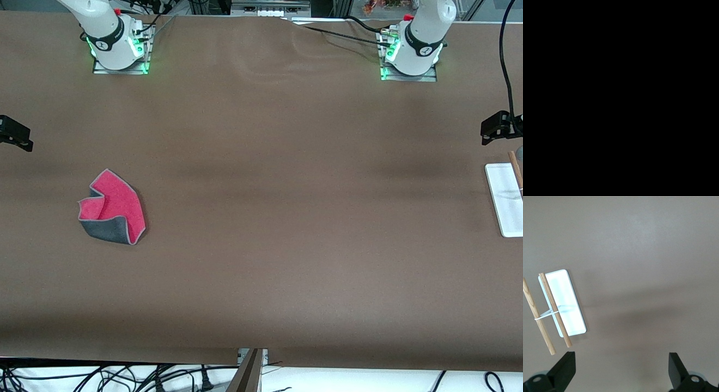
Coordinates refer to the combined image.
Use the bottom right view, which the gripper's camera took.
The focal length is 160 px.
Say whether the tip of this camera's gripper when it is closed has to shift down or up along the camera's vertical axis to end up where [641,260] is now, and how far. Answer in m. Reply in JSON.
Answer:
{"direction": "up", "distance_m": 0.173}

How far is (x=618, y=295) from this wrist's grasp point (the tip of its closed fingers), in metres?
0.393

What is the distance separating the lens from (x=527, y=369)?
676mm

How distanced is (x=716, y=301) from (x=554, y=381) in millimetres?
545

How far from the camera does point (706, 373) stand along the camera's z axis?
581 mm

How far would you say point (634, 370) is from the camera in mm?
616

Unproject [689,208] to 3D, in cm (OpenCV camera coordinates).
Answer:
(20.7, -25.6, 46.1)

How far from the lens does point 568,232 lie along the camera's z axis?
1.719 feet

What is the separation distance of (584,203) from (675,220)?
0.284 metres

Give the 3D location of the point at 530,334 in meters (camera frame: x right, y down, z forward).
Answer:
(-0.350, 0.159, 0.634)

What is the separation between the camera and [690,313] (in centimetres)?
53.5

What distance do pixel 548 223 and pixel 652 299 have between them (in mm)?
419

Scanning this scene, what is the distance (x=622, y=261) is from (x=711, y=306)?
1.120 ft

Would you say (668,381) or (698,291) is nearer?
(698,291)

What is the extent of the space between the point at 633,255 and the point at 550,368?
0.559 meters

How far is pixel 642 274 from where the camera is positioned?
52.5 cm

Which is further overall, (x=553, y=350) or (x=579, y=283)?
(x=579, y=283)

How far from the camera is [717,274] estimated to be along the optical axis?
1.618 ft

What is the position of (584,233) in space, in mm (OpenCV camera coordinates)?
(-118, -193, 519)

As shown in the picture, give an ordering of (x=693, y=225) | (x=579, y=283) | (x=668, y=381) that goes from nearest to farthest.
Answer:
(x=693, y=225) → (x=579, y=283) → (x=668, y=381)

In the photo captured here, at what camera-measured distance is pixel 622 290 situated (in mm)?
546

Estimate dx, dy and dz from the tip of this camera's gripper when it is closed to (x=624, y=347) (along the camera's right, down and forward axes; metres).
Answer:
(0.012, 0.139, 0.433)

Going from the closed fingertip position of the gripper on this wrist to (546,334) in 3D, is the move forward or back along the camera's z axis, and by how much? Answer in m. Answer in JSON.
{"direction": "forward", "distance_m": 0.310}

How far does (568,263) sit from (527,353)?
0.409m

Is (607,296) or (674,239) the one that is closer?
(674,239)

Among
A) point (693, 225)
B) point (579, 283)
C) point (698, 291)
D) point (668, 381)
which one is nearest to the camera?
point (693, 225)

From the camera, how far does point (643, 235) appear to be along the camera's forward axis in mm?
496
